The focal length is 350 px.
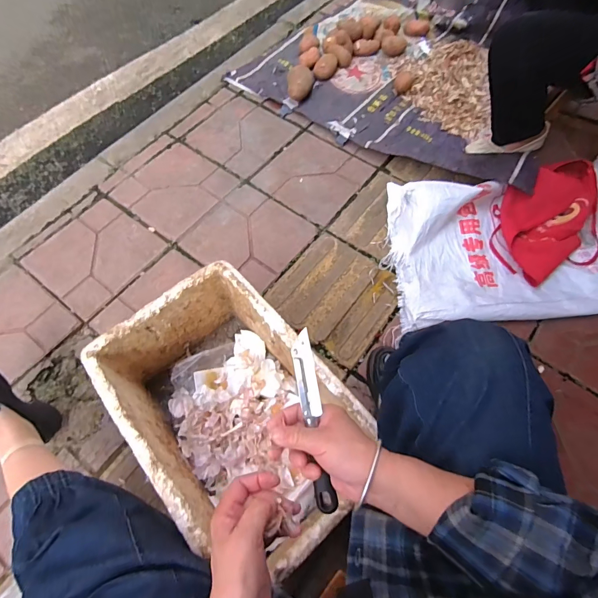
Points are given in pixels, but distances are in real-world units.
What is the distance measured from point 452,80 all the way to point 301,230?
859mm

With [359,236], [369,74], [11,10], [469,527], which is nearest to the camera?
[469,527]

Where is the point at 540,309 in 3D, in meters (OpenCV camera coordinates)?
(0.606, 0.027, 0.884)

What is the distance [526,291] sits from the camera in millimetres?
919

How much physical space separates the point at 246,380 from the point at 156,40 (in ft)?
5.26

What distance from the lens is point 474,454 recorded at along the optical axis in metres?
0.34

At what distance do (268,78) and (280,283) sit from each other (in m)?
0.84

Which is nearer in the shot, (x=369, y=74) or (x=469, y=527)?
(x=469, y=527)

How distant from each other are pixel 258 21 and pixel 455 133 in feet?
3.52

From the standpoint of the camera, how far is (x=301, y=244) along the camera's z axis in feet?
3.27

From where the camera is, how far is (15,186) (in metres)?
1.15

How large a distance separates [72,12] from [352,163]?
4.869 ft

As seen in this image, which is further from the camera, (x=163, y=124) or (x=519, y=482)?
(x=163, y=124)

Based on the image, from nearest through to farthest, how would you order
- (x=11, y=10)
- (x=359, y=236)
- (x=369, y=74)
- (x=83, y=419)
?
(x=83, y=419) < (x=359, y=236) < (x=369, y=74) < (x=11, y=10)

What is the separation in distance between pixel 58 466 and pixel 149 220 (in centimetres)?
65.8

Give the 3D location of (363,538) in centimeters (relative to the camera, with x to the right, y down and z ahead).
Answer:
(6.9, 25.7, 37.7)

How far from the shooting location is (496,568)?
27.8cm

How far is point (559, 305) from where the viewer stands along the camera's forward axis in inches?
35.52

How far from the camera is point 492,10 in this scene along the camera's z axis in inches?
53.27

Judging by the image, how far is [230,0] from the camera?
164.0 cm

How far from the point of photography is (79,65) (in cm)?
140.9

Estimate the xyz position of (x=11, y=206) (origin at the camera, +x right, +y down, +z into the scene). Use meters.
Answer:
(-0.917, -0.294, 1.125)
